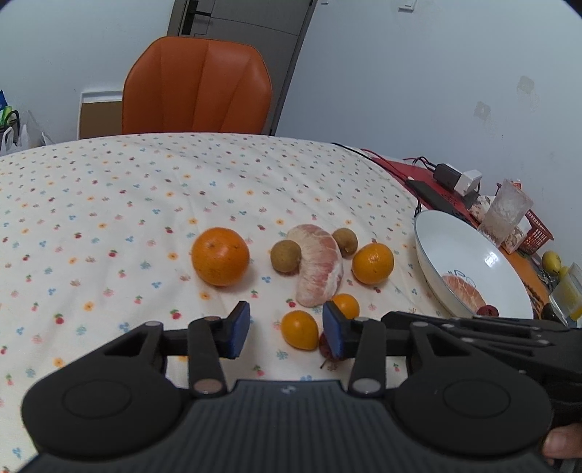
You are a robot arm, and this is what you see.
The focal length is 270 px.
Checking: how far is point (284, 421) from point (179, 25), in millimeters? About 1802 mm
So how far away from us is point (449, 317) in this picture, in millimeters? About 238 mm
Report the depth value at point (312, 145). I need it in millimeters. About 496 mm
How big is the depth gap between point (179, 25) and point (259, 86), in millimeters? About 355 mm
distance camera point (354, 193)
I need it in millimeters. About 383 mm
